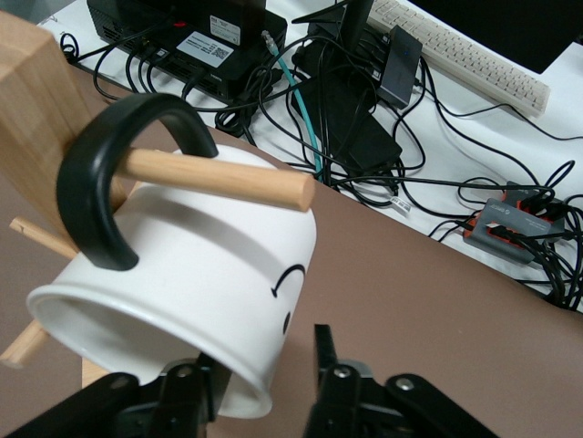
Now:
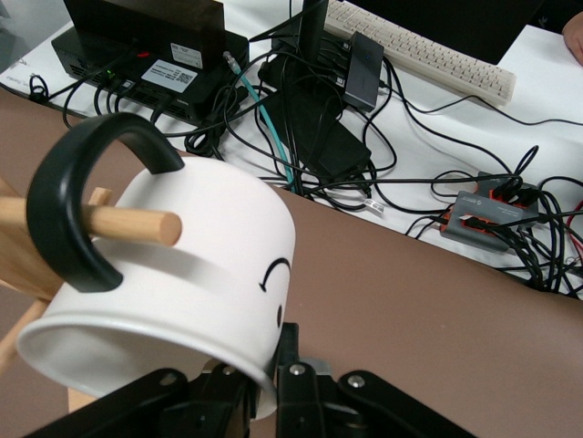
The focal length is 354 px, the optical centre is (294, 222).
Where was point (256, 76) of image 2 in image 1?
[290, 60]
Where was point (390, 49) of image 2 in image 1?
[427, 48]
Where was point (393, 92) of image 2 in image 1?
[427, 92]
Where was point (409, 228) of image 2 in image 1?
[433, 230]
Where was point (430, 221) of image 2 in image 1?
[454, 225]
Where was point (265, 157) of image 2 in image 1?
[295, 142]
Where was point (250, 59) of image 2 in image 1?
[287, 42]
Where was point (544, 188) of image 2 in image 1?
[571, 204]
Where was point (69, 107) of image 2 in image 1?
[100, 70]
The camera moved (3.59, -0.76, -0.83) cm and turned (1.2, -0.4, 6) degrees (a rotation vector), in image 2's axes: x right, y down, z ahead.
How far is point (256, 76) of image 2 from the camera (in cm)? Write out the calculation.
In image 1: (290, 60)
Lens distortion: small
Corrected for the turn = (290, 60) rotated by (-1.2, 0.4, -6) degrees = (276, 70)
Shift in x = 276 - 256 = 20 px
Pixels from centre = 276 - 294 = -18 px
Depth = (focal length * move right - pixels from centre * move ahead) / shift = (354 * 3.59 - (-18) * (-0.83)) / 20 = (1270.86 - 14.94) / 20 = 1255.92 / 20 = 62.8 cm
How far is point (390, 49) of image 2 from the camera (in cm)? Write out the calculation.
In image 1: (427, 48)
Lens distortion: small
Corrected for the turn = (427, 48) rotated by (-1.2, 0.4, -6) degrees = (410, 44)
Shift in x = 410 - 390 = 20 px
Pixels from centre = 410 - 294 = 116 px
Depth = (focal length * move right - pixels from centre * move ahead) / shift = (354 * 3.59 - 116 * (-0.83)) / 20 = (1270.86 - (-96.28)) / 20 = 1367.14 / 20 = 68.4 cm
